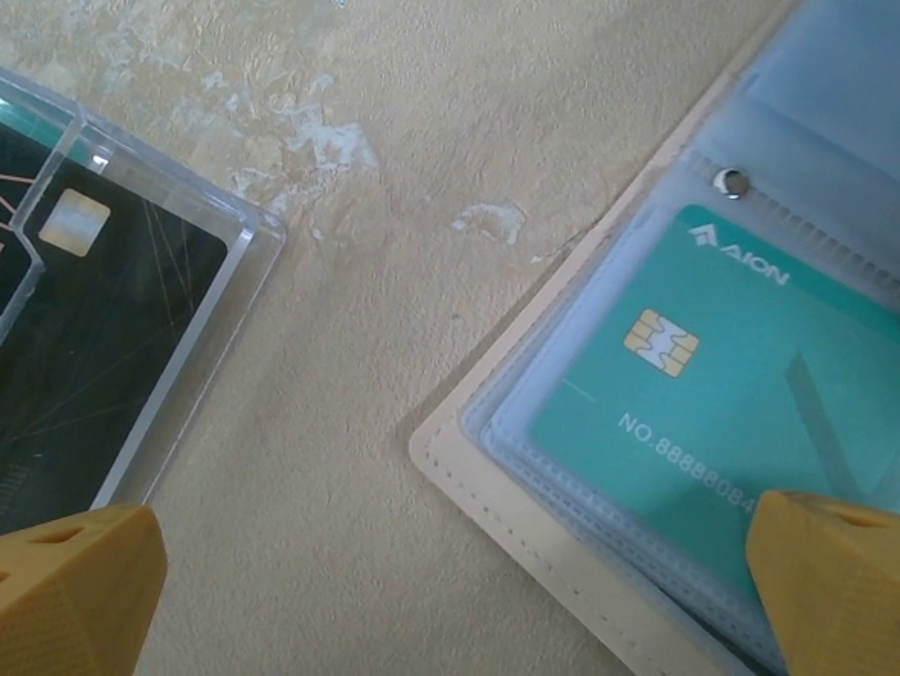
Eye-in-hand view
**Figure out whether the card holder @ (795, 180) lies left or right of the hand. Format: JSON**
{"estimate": "right"}

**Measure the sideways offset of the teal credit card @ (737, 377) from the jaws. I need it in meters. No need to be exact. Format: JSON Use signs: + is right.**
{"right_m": 0.05}

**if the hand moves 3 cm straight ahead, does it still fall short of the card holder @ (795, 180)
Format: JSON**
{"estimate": true}

